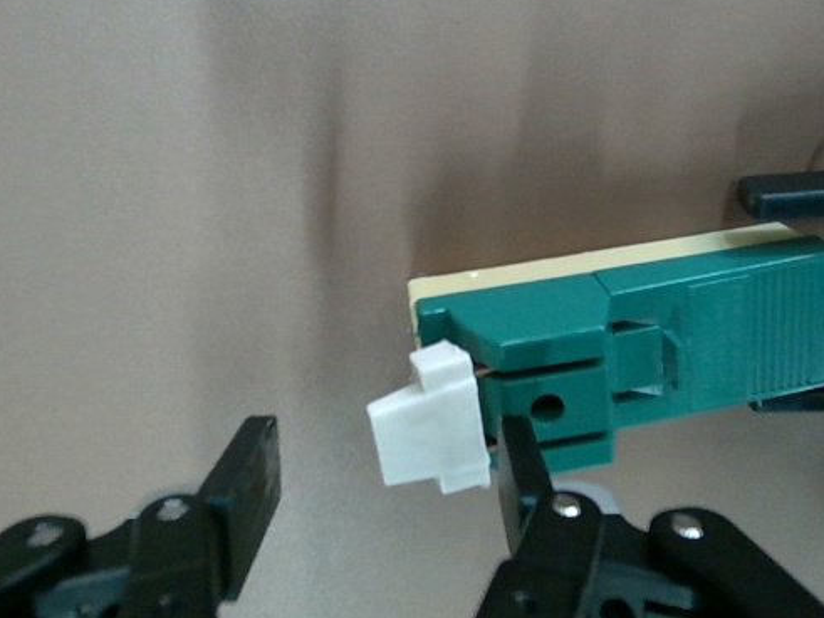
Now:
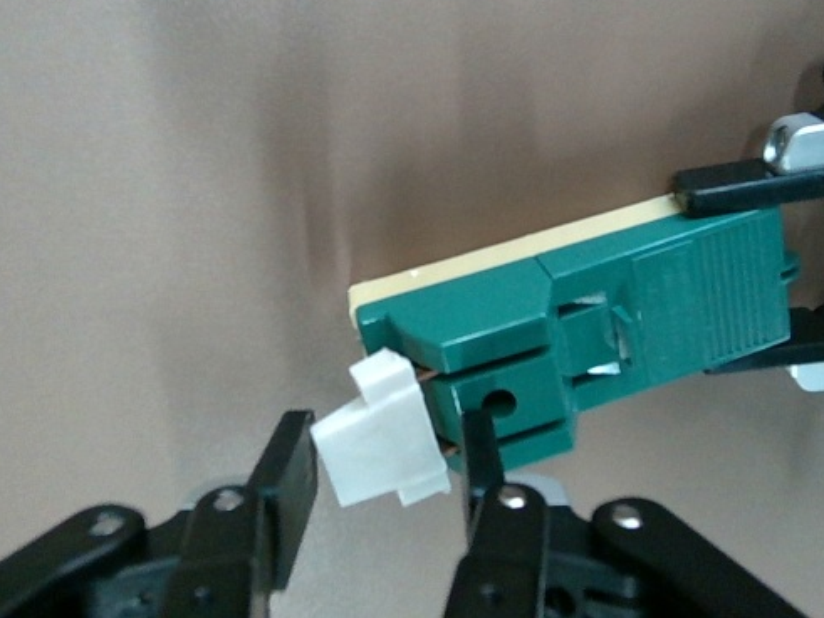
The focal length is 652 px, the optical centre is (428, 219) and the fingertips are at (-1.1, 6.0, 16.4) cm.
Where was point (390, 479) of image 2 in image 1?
[434, 465]
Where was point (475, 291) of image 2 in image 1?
[534, 298]
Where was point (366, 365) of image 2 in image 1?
[427, 353]
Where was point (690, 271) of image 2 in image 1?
[743, 305]
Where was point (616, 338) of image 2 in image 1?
[664, 361]
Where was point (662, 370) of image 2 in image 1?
[704, 398]
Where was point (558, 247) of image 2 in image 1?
[617, 266]
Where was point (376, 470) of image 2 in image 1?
[423, 455]
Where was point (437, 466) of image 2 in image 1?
[481, 459]
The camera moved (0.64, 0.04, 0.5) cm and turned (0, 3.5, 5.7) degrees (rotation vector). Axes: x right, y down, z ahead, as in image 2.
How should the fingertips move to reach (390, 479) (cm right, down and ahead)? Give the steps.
Match in image 1: (434, 465)
Lens distortion: small
With the camera's turn undone = (434, 465) rotated by (0, -3.5, -5.7) degrees = (419, 465)
Disparity in x = 419 - 390 = 29 px
Pixels from centre = 419 - 428 = -9 px
Depth = (focal length * move right - pixels from centre * move ahead) / disparity = (652 * 0.64 - (-9) * 0.5) / 29 = (417.28 - (-4.5)) / 29 = 421.78 / 29 = 14.5 cm
Right of the camera = (x - centre x) * depth / focal length = (390 - 428) * 14.5 / 652 = -0.8 cm
Down from the camera = (y - centre y) * depth / focal length = (479 - 219) * 14.5 / 652 = 5.8 cm
Offset = (right, down, depth) - fingertips = (-0.8, 5.8, 14.5) - (-1.1, 6.0, 16.4) = (0.3, -0.2, -1.9) cm
Between the fingers? yes
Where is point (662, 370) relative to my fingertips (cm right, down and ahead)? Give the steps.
Match in image 1: (704, 398)
Lens distortion: small, but the parallax is too slight for a reliable depth
Depth: about 17.8 cm
Right of the camera = (x - centre x) * depth / focal length = (662 - 428) * 17.8 / 652 = 6.4 cm
Down from the camera = (y - centre y) * depth / focal length = (370 - 219) * 17.8 / 652 = 4.1 cm
Offset = (right, down, depth) - fingertips = (6.4, 4.1, 17.8) - (-1.1, 6.0, 16.4) = (7.5, -1.9, 1.4) cm
Between the fingers? no
